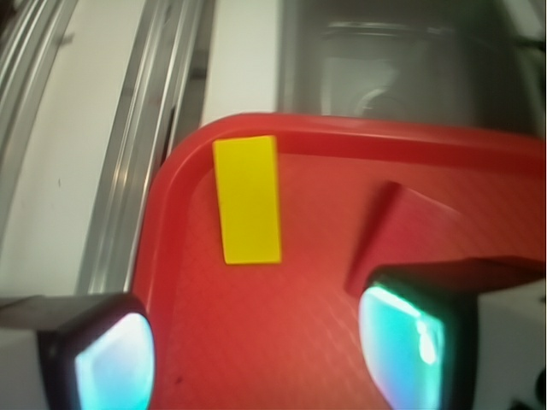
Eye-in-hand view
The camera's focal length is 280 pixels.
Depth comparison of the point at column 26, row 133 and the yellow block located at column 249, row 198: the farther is the point at column 26, row 133.
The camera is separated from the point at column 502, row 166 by 149mm.
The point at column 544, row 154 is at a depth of 142mm.
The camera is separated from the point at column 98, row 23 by 187mm.
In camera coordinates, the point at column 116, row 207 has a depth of 149mm.
